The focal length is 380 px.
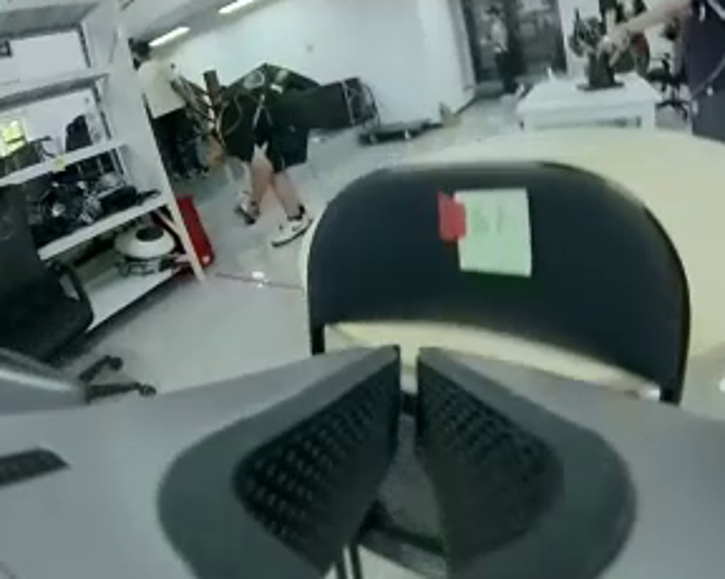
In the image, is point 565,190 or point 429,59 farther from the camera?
point 429,59

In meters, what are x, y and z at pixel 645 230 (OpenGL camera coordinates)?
(0.230, 0.035, -0.260)

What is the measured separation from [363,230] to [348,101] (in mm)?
5061

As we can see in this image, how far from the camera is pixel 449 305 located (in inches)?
16.39

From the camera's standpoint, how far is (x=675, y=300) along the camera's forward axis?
0.261 m

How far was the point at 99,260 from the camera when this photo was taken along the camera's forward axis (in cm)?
249.9

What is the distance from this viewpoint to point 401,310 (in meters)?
0.461

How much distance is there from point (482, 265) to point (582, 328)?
0.369ft

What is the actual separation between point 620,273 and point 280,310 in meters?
1.858

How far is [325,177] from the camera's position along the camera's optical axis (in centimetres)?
394.1

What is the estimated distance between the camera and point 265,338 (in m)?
1.854

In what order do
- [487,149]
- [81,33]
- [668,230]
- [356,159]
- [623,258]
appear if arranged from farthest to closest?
[356,159], [81,33], [487,149], [668,230], [623,258]

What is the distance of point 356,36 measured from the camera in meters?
4.605

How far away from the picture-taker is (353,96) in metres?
4.882

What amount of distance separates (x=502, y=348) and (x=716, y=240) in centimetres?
35.5

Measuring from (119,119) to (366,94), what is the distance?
3.735 m

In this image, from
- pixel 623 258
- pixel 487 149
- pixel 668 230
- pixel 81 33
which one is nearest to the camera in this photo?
pixel 623 258

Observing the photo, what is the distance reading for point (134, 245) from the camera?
2.277 metres

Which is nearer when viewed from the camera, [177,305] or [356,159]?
[177,305]

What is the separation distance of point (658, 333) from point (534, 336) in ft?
0.391

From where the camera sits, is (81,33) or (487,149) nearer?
(487,149)

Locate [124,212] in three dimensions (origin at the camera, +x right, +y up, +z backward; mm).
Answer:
(-1386, 366, -2039)

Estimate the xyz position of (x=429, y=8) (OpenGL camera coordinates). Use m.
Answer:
(0.881, 3.886, -4.264)
